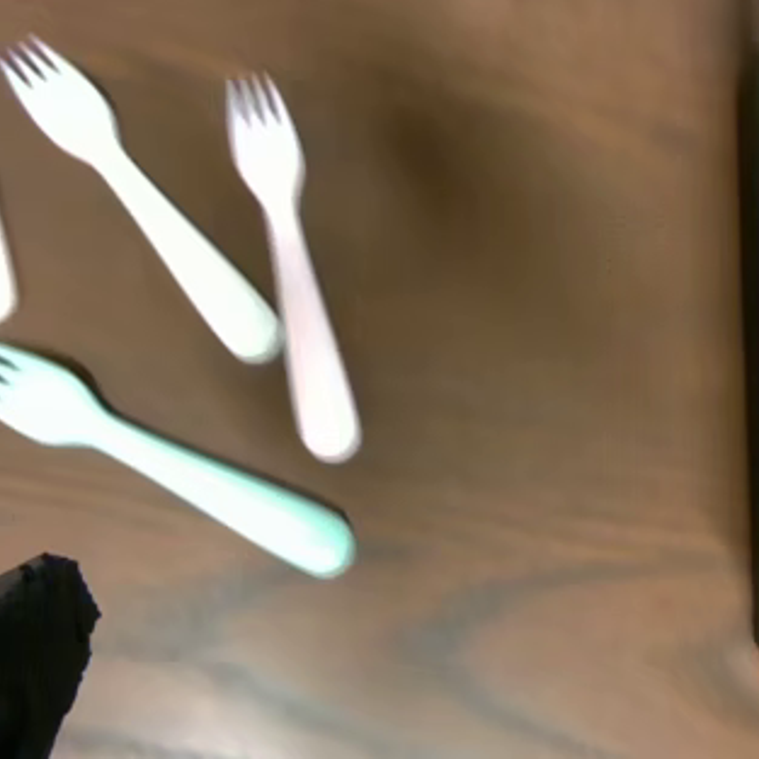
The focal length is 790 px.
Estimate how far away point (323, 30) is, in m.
0.337
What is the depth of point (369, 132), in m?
0.330
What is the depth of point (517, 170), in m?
0.335
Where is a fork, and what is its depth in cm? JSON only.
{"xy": [66, 105], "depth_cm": 30.7}
